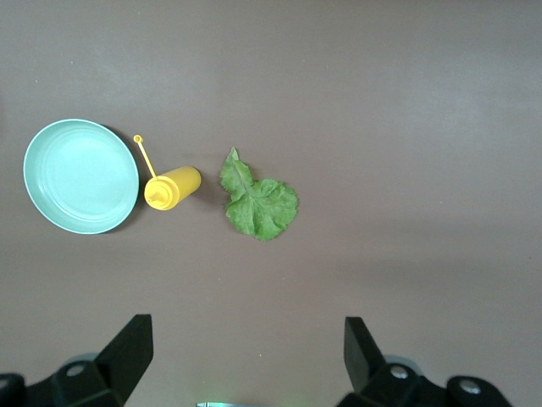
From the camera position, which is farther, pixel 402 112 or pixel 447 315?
pixel 447 315

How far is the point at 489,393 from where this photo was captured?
0.093 meters

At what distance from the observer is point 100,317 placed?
0.638 m

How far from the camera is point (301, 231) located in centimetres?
59.3

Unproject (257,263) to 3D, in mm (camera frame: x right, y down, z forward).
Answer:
(-30, 107, 607)

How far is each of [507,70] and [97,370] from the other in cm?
66.9

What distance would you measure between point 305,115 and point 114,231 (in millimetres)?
402

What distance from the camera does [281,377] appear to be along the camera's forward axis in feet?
2.154

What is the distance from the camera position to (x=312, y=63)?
1.749ft

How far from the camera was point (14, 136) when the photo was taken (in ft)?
1.868

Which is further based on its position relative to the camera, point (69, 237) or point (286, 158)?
point (69, 237)

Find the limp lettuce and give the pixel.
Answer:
[259,201]

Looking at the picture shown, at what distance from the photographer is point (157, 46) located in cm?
53.3

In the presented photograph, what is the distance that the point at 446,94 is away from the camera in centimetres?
53.9

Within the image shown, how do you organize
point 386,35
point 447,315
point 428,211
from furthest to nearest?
point 447,315, point 428,211, point 386,35

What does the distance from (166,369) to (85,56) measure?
59.8cm

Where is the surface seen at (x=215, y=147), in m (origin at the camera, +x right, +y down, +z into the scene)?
(-0.100, -0.099, 0.565)

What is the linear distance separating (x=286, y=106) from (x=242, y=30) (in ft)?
0.452
